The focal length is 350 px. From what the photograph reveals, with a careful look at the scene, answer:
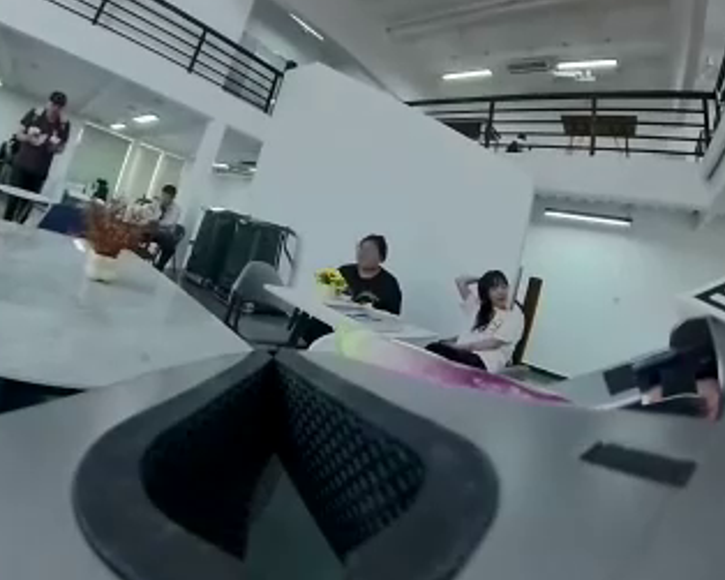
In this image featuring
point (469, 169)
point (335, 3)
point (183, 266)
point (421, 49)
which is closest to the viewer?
point (469, 169)

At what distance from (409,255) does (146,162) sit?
6763mm

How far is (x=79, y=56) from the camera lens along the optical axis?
2569mm

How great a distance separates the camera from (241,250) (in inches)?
151.02

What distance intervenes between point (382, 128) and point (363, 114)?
1.228ft

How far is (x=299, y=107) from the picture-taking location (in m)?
4.519

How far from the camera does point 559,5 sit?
496.6 cm

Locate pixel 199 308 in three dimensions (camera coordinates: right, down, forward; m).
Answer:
(-0.506, 0.078, 1.054)

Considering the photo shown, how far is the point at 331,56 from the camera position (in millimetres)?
6236

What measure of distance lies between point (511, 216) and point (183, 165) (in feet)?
24.218

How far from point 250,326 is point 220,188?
23.067 ft

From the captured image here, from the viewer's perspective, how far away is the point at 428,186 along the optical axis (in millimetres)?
3391

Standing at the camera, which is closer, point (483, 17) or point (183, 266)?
point (183, 266)

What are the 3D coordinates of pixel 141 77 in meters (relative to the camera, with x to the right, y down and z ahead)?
(-2.739, -2.610, 3.251)

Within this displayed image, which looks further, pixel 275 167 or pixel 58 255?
pixel 275 167

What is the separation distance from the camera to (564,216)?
507.8 cm

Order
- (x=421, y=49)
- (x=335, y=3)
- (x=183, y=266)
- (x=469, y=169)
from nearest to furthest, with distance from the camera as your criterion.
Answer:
(x=469, y=169) < (x=183, y=266) < (x=335, y=3) < (x=421, y=49)

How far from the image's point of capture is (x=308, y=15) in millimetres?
4942

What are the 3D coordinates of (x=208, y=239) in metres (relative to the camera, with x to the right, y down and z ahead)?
(-1.936, -0.588, 4.155)

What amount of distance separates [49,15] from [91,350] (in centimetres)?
459.8

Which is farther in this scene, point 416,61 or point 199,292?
point 416,61

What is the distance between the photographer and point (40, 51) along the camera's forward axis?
8.552 feet

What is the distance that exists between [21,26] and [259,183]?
12.669ft
